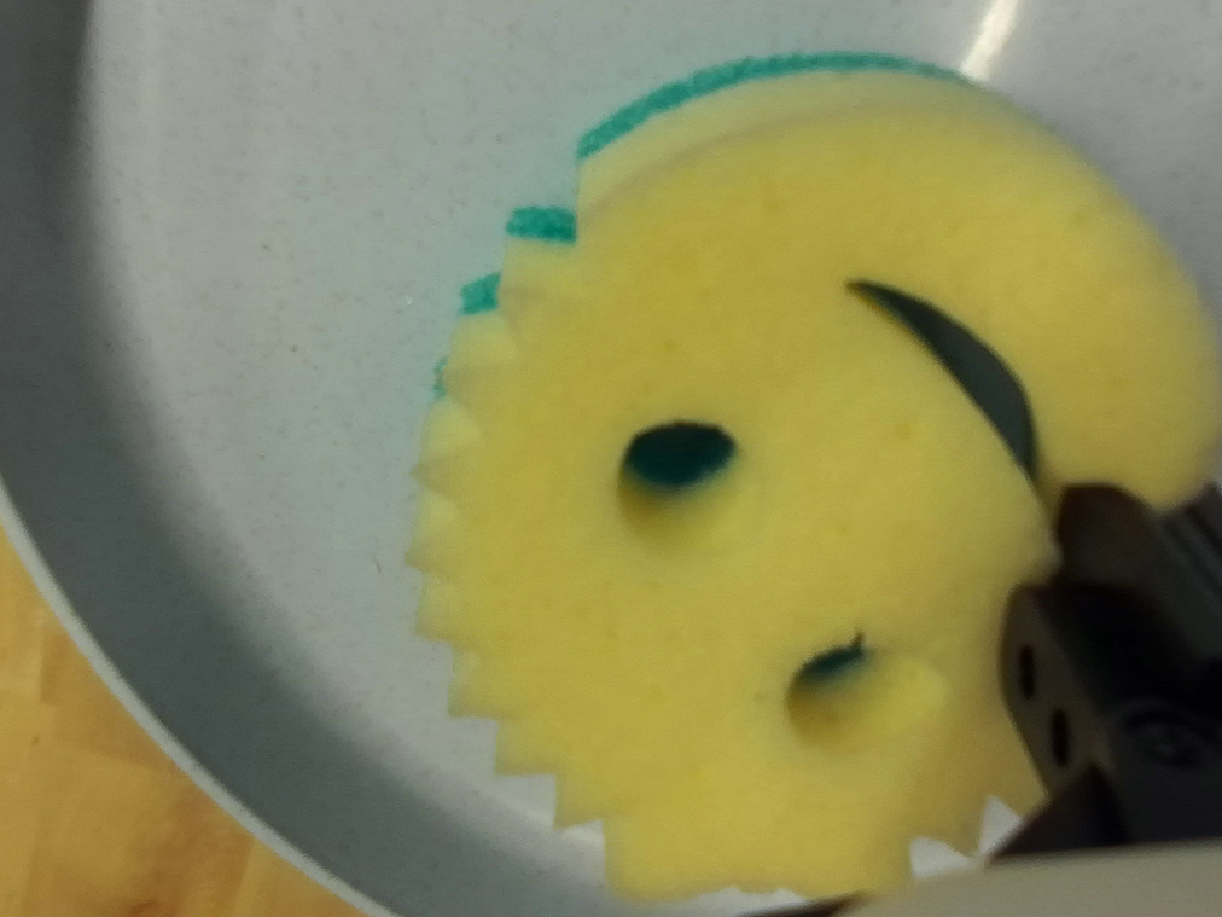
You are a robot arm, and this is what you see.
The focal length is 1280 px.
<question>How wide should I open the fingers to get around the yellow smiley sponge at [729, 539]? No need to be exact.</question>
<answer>7 centimeters</answer>
